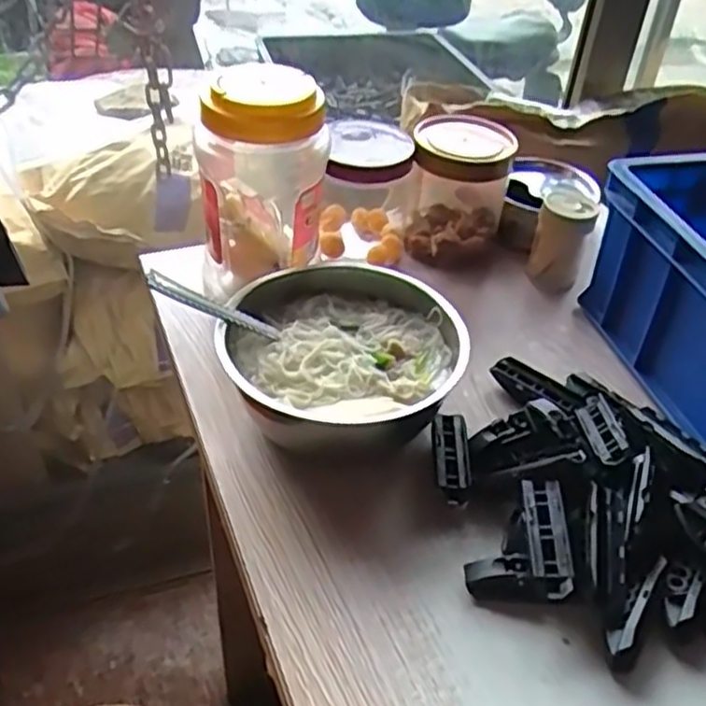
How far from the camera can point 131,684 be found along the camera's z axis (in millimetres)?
1121

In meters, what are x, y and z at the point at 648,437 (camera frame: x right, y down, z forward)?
(0.182, 0.052, 0.452)

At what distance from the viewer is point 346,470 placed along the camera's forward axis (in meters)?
0.464

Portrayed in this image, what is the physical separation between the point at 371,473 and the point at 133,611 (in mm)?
888

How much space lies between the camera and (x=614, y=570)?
0.392 m

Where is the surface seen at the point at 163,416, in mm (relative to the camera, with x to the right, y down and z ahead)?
(-349, 118, 1351)

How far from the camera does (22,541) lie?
3.983ft

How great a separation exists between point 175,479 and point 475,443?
87.9 cm

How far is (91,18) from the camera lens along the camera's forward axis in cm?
150.7

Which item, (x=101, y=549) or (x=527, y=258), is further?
(x=101, y=549)

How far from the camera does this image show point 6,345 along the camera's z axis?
1084 millimetres

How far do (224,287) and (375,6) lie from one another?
136.9 centimetres

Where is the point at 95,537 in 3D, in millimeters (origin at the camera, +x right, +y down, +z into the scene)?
(-434, 311, 1235)

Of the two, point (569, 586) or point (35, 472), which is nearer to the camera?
point (569, 586)

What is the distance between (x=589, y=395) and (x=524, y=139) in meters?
0.353

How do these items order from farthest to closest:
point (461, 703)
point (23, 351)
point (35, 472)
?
point (35, 472) > point (23, 351) > point (461, 703)

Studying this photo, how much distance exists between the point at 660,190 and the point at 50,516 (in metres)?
1.081

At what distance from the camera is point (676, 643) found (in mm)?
387

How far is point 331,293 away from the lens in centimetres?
52.9

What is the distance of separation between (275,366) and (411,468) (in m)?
0.110

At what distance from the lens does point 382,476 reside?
1.543 ft

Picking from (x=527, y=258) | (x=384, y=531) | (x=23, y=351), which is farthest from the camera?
(x=23, y=351)

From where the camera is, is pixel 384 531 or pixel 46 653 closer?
pixel 384 531
